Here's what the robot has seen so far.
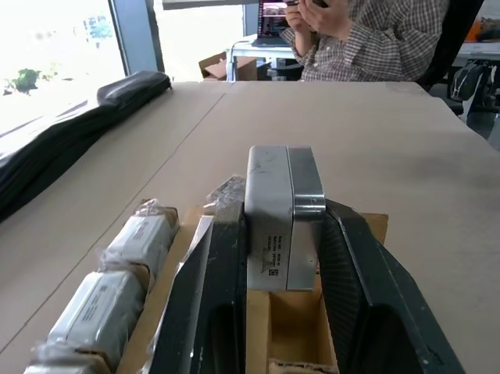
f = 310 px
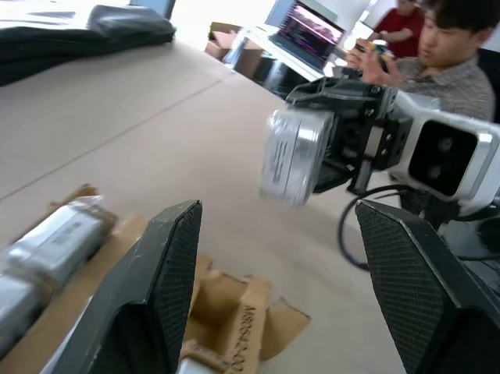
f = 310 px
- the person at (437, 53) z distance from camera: 90.2 centimetres.
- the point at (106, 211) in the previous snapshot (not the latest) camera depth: 30.1 centimetres.
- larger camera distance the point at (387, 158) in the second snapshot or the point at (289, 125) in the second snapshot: The point at (387, 158) in the second snapshot.
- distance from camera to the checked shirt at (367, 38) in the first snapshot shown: 67.5 centimetres.
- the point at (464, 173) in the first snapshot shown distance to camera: 31.6 centimetres.
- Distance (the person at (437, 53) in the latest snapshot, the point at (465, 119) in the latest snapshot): 92.3 centimetres.
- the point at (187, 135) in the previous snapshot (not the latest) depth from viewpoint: 45.0 centimetres.
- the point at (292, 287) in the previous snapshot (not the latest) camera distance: 9.9 centimetres.
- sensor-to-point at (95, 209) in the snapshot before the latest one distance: 30.5 centimetres.
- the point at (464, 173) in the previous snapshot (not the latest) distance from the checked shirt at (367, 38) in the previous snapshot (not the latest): 48.1 centimetres.
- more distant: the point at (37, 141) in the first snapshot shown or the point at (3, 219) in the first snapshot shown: The point at (37, 141) in the first snapshot shown.
